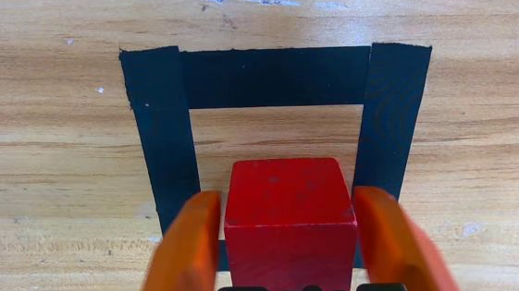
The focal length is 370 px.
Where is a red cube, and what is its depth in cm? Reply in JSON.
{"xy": [290, 227], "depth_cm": 10.8}
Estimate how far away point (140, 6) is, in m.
0.112
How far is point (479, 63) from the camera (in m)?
0.120
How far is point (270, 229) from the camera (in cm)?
10.8
